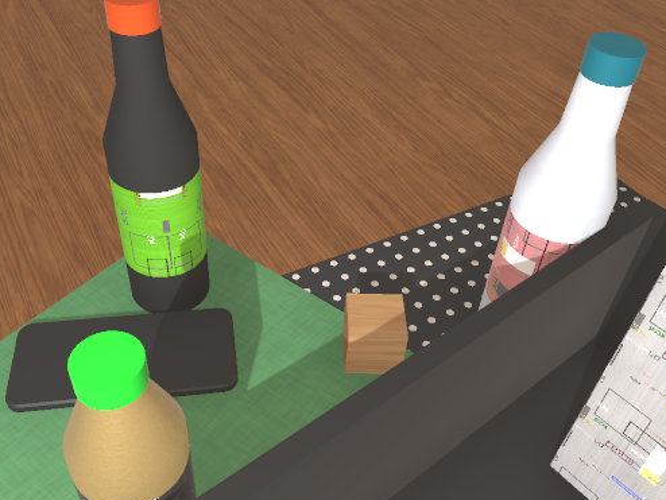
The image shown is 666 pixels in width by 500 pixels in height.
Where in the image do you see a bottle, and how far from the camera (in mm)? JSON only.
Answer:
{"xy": [124, 442], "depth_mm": 284}

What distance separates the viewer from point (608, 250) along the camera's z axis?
1.403 ft

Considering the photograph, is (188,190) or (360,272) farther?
(360,272)

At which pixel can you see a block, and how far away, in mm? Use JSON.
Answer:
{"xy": [374, 333], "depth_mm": 469}

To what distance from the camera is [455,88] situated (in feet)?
7.085

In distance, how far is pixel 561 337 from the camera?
469mm

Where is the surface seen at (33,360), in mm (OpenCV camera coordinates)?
(-205, 75, 473)

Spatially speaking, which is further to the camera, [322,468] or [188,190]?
[188,190]

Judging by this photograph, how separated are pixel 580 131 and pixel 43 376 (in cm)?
37.1

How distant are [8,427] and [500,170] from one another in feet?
5.198

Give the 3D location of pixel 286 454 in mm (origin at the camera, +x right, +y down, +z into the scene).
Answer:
(-21, 90, 307)

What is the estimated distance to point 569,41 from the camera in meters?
2.445

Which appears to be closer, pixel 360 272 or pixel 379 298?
pixel 379 298

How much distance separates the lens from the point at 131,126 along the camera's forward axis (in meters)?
0.420

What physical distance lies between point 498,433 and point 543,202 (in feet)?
0.503

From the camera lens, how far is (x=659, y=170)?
1.896 metres

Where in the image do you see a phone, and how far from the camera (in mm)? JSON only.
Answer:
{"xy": [169, 342], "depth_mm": 492}

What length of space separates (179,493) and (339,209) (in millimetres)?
1390

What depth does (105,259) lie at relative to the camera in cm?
151.8

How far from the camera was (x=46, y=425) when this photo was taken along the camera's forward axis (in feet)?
1.463
